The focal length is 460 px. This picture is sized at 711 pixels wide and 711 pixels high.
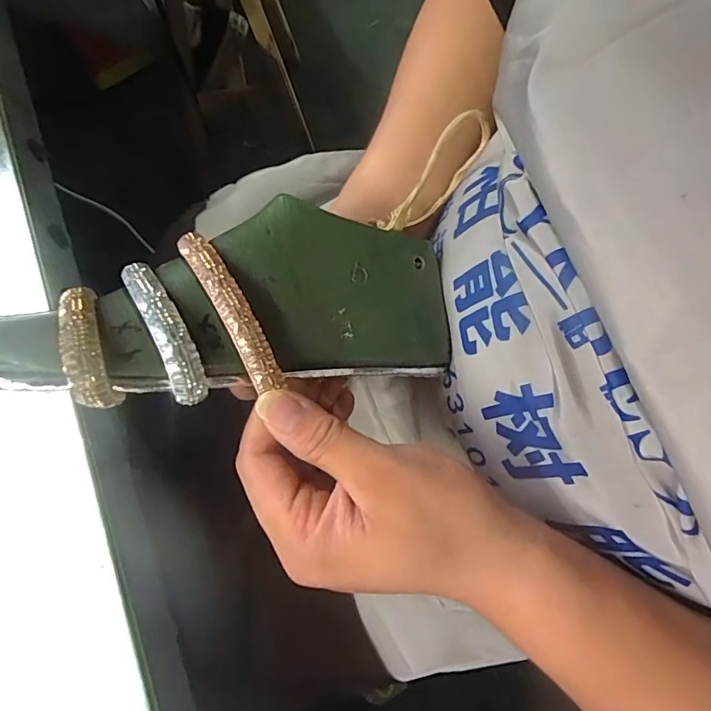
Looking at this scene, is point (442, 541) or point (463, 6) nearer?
point (442, 541)

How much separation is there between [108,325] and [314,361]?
0.09 metres

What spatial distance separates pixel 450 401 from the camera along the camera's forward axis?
0.27 metres

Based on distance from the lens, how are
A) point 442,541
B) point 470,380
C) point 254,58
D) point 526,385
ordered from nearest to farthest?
point 442,541 → point 526,385 → point 470,380 → point 254,58

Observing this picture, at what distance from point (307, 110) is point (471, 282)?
4.131 feet

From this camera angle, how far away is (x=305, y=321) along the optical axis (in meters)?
0.22

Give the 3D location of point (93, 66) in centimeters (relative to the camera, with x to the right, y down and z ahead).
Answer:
(-67.5, -74.5, 119.5)

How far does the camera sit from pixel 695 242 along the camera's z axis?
0.444ft

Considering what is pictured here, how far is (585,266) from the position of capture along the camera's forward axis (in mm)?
165

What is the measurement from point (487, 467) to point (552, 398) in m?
0.07

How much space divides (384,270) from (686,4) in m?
0.15

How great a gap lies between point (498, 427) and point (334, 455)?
9.6 centimetres

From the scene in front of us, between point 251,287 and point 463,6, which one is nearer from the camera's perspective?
point 251,287

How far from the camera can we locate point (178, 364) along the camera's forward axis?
0.591ft

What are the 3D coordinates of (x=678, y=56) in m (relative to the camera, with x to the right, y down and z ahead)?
(0.094, -0.087, 0.135)

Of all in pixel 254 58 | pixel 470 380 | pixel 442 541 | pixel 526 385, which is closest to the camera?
pixel 442 541

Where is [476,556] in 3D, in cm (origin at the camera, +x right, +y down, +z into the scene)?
(4.6, 7.6, 17.5)

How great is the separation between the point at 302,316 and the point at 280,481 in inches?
3.05

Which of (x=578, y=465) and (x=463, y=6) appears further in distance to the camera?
(x=463, y=6)

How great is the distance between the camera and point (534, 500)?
0.767 feet

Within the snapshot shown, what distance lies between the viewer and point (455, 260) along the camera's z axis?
0.861 ft

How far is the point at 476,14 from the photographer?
0.29 metres

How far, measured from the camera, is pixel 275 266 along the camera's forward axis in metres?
0.22
